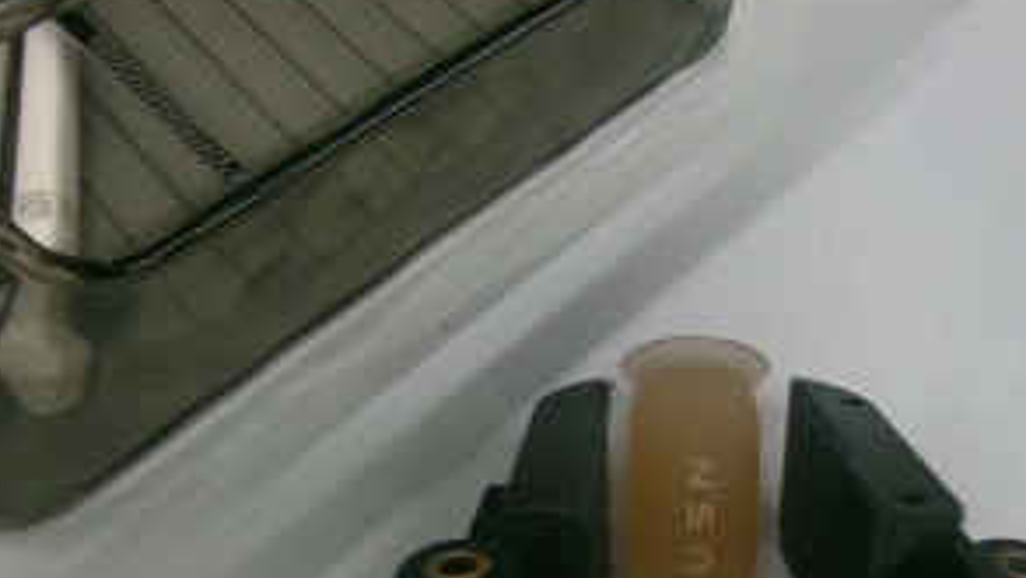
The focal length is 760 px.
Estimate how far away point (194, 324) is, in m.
0.099
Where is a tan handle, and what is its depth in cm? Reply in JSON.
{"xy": [691, 555], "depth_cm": 8.4}
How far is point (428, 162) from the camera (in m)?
0.110
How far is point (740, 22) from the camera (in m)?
0.149
